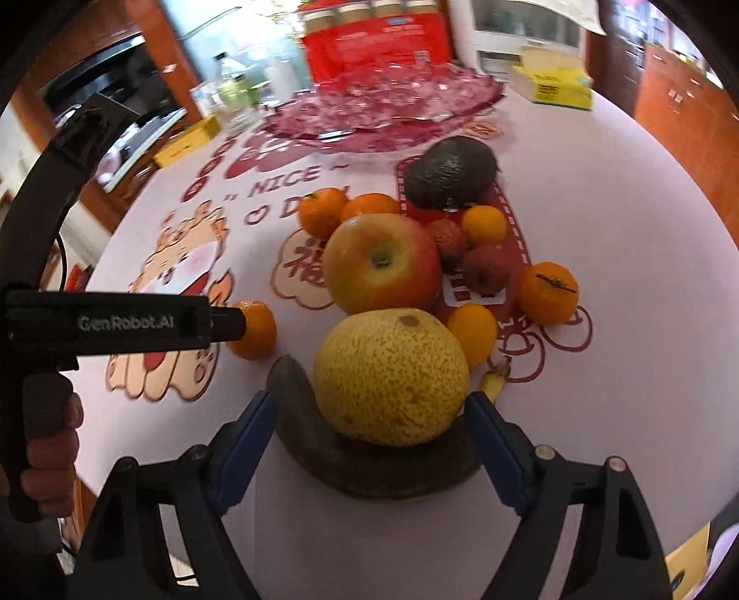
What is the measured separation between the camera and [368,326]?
0.104 metres

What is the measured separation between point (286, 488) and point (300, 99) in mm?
429

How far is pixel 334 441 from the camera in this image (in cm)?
12.6

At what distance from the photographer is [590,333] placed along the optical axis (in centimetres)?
14.5

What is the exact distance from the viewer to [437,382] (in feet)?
0.310

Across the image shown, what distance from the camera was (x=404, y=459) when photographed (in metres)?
0.116

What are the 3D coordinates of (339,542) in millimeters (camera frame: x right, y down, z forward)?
(-18, 128, 123)

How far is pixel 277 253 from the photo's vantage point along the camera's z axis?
0.234 metres

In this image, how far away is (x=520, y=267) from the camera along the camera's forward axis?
17.8 centimetres

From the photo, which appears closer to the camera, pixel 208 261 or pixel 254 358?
pixel 254 358

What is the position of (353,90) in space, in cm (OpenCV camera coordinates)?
(-2.6, -33.5, 31.5)

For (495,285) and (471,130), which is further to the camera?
(471,130)

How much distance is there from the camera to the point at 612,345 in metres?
0.137

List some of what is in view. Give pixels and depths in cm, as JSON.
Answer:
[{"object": "brown overripe banana", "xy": [360, 457], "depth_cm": 11.9}, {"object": "pear", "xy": [390, 376], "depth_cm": 9.3}]

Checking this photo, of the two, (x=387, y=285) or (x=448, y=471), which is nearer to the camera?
(x=448, y=471)

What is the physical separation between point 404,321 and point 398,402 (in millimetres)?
29

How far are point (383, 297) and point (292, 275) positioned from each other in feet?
0.344

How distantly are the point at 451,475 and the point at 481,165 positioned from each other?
0.199 meters
